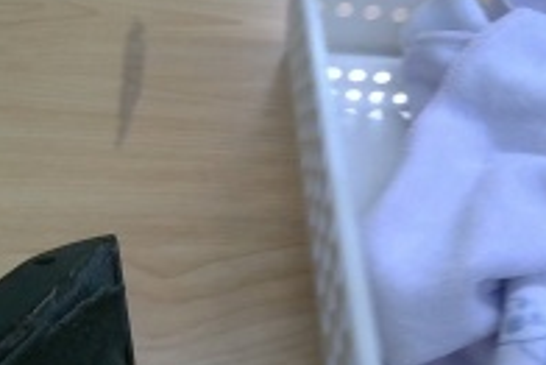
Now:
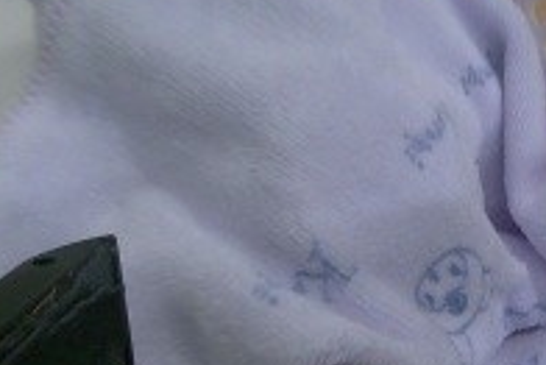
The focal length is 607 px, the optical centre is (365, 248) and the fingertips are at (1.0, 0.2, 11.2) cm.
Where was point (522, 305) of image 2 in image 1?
out of view
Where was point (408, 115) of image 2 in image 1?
out of view
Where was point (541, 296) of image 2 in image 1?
out of view
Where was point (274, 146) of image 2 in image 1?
out of view
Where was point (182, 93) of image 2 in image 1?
[533, 99]
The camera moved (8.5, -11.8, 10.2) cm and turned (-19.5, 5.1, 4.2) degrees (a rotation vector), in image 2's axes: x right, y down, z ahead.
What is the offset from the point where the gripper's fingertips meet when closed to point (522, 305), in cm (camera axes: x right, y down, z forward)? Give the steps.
In image 1: out of view, so can't triangulate
Depth ≈ 15.3 cm
Right of the camera = (x - centre x) · depth / focal length = (522 - 365) · 15.3 / 607 = 4.0 cm
Down from the camera = (y - centre y) · depth / focal length = (305 - 248) · 15.3 / 607 = 1.4 cm
Offset = (right, down, depth) - fingertips = (4.0, 1.4, 15.3) - (1.0, 0.2, 11.2) = (3.0, 1.2, 4.1) cm
Between the fingers? no
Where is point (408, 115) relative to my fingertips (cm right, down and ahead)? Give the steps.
In image 1: out of view, so can't triangulate
Depth ≈ 13.8 cm
Right of the camera = (x - centre x) · depth / focal length = (408 - 365) · 13.8 / 607 = 1.0 cm
Down from the camera = (y - centre y) · depth / focal length = (115 - 248) · 13.8 / 607 = -3.0 cm
Offset = (right, down, depth) - fingertips = (1.0, -3.0, 13.8) - (1.0, 0.2, 11.2) = (0.0, -3.2, 2.6) cm
Between the fingers? no
